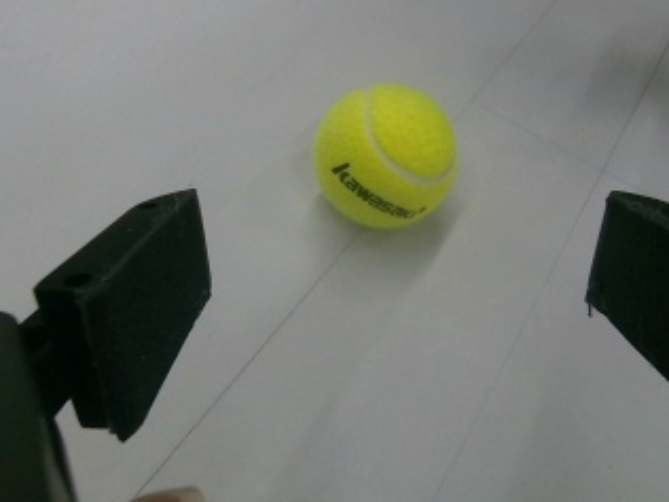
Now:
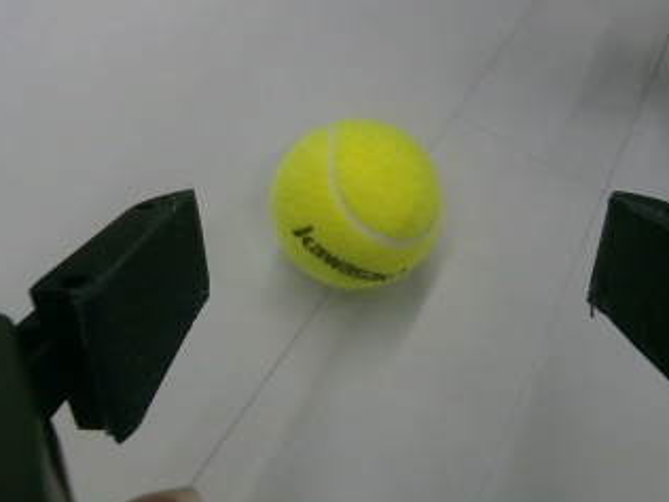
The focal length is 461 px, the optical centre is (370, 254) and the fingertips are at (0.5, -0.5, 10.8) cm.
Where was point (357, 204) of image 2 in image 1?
[387, 144]
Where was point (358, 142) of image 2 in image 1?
[390, 97]
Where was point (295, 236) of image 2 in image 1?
[334, 173]
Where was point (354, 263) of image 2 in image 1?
[382, 196]
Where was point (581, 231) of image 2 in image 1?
[581, 200]
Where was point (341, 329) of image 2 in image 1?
[365, 266]
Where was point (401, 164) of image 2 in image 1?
[424, 115]
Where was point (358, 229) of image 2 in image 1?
[387, 165]
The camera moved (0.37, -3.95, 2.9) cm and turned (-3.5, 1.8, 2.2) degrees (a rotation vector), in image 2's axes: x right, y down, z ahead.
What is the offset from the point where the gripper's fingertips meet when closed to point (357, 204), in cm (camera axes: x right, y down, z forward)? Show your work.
In image 1: (387, 144)
Lens distortion: small
Corrected for the turn = (387, 144) rotated by (3.5, -1.8, -2.2) degrees = (368, 114)
Parallax in y = 114 - 204 = -90 px
Pixels from centre = 114 - 254 = -140 px
Depth = (focal length * move down - pixels from centre * move ahead) / parallax = (461 * (-3.95) - (-140) * 2.9) / (-90) = (-1820.95 - (-406)) / (-90) = -1414.95 / (-90) = 15.7 cm
Right of the camera = (x - centre x) * depth / focal length = (357 - 370) * 15.7 / 461 = -0.4 cm
Down from the camera = (y - centre y) * depth / focal length = (204 - 254) * 15.7 / 461 = -1.7 cm
From the fingertips = (right, down, depth) - fingertips = (-0.4, -1.7, 15.7) - (0.5, -0.5, 10.8) = (-0.9, -1.2, 4.9) cm
Would closing now pinch that exact spot? no
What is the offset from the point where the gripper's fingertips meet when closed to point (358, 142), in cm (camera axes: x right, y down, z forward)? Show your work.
In image 1: (390, 97)
Lens distortion: small
Corrected for the turn = (390, 97) rotated by (3.5, -1.8, -2.2) degrees = (369, 65)
Parallax in y = 65 - 142 = -77 px
Pixels from centre = 65 - 254 = -189 px
Depth = (focal length * move down - pixels from centre * move ahead) / parallax = (461 * (-3.95) - (-189) * 2.9) / (-77) = (-1820.95 - (-548.1)) / (-77) = -1272.85 / (-77) = 16.5 cm
Right of the camera = (x - centre x) * depth / focal length = (358 - 370) * 16.5 / 461 = -0.4 cm
Down from the camera = (y - centre y) * depth / focal length = (142 - 254) * 16.5 / 461 = -4.0 cm
From the fingertips = (right, down, depth) - fingertips = (-0.4, -4.0, 16.5) - (0.5, -0.5, 10.8) = (-0.9, -3.5, 5.7) cm
Would closing now pinch that exact spot? no
